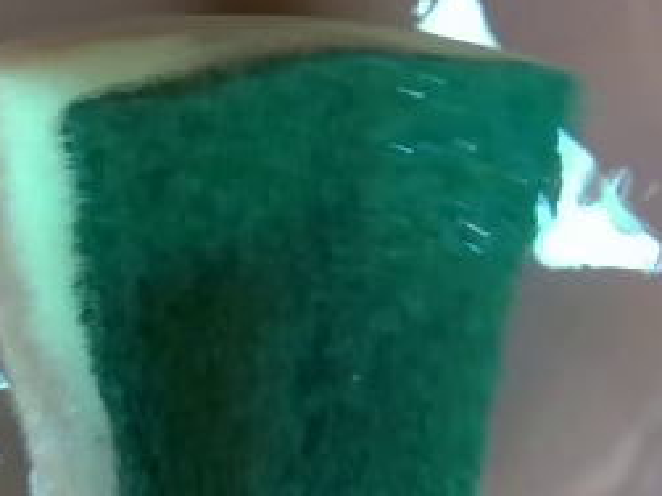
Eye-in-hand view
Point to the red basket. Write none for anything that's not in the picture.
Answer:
none
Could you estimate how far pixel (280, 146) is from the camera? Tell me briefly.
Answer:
Looking through the camera, pixel (280, 146) is about 4.4 inches away.
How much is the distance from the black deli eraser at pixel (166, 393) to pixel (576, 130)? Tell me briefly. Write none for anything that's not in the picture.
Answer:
none
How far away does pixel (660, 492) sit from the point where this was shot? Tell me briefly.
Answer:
The distance from the camera to pixel (660, 492) is 6.2 inches.
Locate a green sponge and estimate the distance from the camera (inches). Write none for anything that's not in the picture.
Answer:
(294, 391), 4.7 inches
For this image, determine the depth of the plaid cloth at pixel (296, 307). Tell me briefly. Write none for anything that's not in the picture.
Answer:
none
